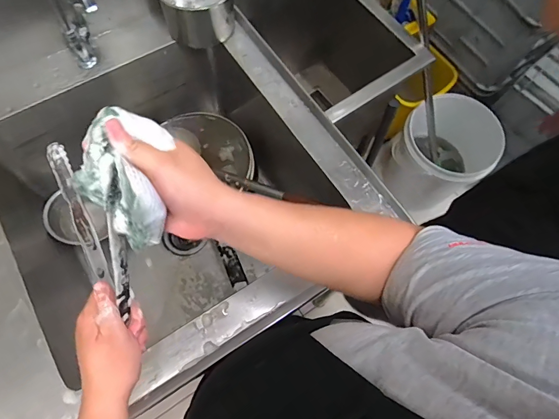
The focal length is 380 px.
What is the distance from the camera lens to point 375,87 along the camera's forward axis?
118.6cm

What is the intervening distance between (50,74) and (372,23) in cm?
87.7

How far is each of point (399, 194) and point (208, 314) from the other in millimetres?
1013

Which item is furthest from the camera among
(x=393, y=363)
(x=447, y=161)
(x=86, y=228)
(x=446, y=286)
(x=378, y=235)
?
(x=447, y=161)

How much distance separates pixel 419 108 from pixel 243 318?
3.240 ft

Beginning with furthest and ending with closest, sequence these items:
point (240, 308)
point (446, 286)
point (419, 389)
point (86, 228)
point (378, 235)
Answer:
point (240, 308) > point (378, 235) > point (86, 228) > point (446, 286) > point (419, 389)

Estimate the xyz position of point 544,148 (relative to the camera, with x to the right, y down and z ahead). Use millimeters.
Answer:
(468, -107, 686)

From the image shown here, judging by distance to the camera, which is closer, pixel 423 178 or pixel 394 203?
pixel 394 203

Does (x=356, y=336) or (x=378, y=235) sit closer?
(x=356, y=336)

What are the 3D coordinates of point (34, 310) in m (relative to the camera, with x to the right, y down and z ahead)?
(-0.369, 0.153, 0.565)

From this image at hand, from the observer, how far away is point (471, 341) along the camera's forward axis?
23.7 centimetres

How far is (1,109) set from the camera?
713 millimetres

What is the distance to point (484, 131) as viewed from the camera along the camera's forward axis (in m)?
1.290

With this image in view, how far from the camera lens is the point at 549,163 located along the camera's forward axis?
677 mm

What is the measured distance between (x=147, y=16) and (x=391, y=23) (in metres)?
0.674

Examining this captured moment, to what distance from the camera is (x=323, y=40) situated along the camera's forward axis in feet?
4.403

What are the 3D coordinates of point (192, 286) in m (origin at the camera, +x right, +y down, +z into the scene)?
(-0.204, 0.182, 0.888)

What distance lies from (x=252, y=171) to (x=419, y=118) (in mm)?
720

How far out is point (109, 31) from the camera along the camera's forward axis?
0.762 meters

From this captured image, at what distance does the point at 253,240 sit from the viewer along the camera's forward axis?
13.90 inches

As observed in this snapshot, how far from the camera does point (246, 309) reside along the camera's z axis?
58.3cm

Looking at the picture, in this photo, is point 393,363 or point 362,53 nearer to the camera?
point 393,363

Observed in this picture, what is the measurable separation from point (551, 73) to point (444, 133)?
354 millimetres
